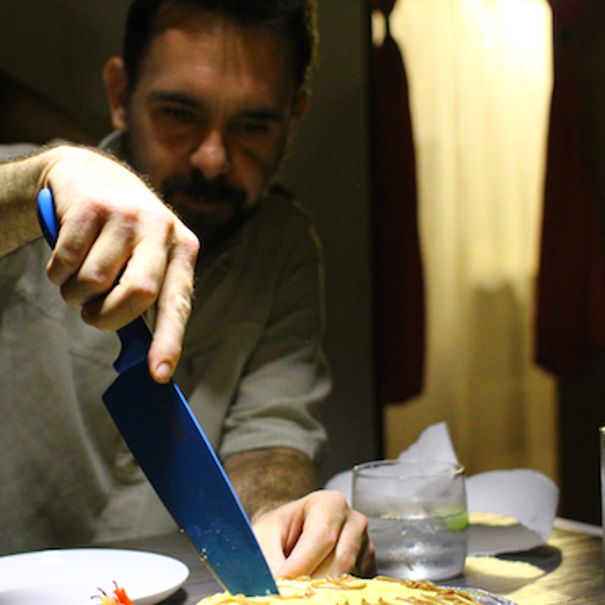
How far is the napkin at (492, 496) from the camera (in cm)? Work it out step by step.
Edges: (344, 471), (526, 550)
Physical span ~ 24.4 cm
Span in pixels = sqrt((526 - 344)**2 + (550 - 471)**2) = 198 px
Focal length ~ 890 px
Depth = focal length * physical span / span in pixels = 890 * 24.4 / 198 = 109.7 cm
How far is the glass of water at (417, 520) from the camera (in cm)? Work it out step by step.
Edges: (411, 460), (411, 579)
Physical span ~ 12.7 cm
Span in pixels = 579 - 460 = 119 px
Depth = focal length * physical span / span in pixels = 890 * 12.7 / 119 = 95.0 cm
